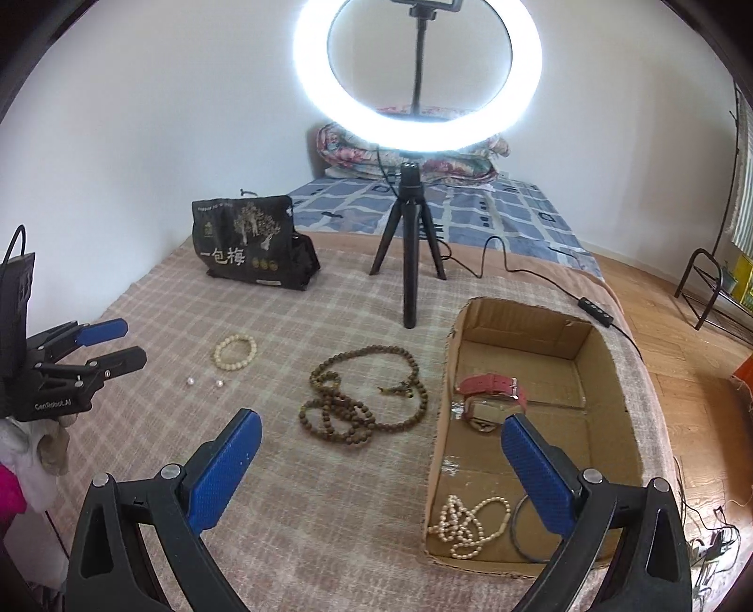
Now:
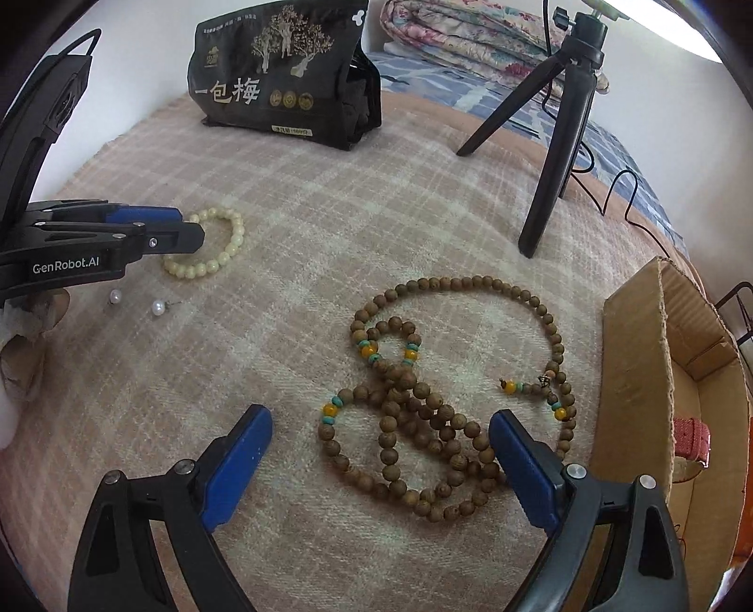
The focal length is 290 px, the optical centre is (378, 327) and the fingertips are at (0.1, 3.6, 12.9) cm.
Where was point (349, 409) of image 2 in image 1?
[311, 408]
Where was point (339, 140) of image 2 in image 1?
[296, 285]
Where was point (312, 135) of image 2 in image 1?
[280, 284]
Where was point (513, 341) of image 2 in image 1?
[388, 371]
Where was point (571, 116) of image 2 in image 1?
[408, 239]
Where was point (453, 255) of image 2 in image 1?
[358, 339]
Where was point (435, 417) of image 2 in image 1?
[346, 404]
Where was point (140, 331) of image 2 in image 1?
[210, 395]
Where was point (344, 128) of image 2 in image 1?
[297, 277]
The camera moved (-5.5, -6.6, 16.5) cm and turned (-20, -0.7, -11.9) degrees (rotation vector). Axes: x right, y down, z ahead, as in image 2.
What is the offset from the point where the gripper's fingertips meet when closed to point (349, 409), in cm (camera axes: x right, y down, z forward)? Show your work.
In image 1: (311, 408)
Lens distortion: small
Corrected for the turn = (311, 408) rotated by (20, 0.7, 11.9) degrees = (312, 291)
Parallax in y = 291 - 409 = -118 px
Pixels from centre = 291 - 327 = -36 px
Depth = (focal length * move down - pixels from centre * move ahead) / parallax = (290 * (-6.6) - (-36) * 16.5) / (-118) = (-1914 - (-594)) / (-118) = -1320 / (-118) = 11.2 cm
Right of the camera ≈ -1.2 cm
Down from the camera ≈ 3.3 cm
Offset = (right, down, depth) - fingertips = (-1.2, 3.3, 11.2) - (0.1, 3.6, 12.9) = (-1.3, -0.3, -1.7) cm
Is that point where the fingertips would close? yes
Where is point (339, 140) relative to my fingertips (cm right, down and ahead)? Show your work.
In image 1: (296, 285)
Lens distortion: too large to triangulate
Depth ≈ 21.0 cm
Right of the camera ≈ -3.4 cm
Down from the camera ≈ -16.1 cm
Offset = (right, down, depth) - fingertips = (-3.4, -16.1, 21.0) - (0.1, 3.6, 12.9) = (-3.5, -19.7, 8.1) cm
Is that point where the fingertips would close? no
